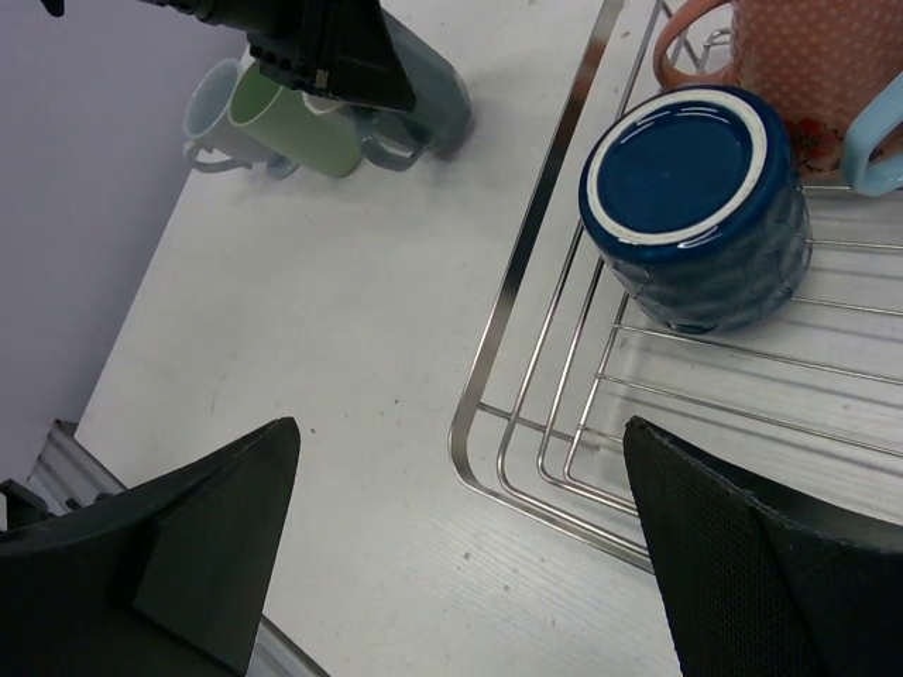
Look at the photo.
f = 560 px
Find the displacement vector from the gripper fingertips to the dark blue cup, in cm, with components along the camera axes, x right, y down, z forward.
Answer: 9.0, -6.9, 6.0
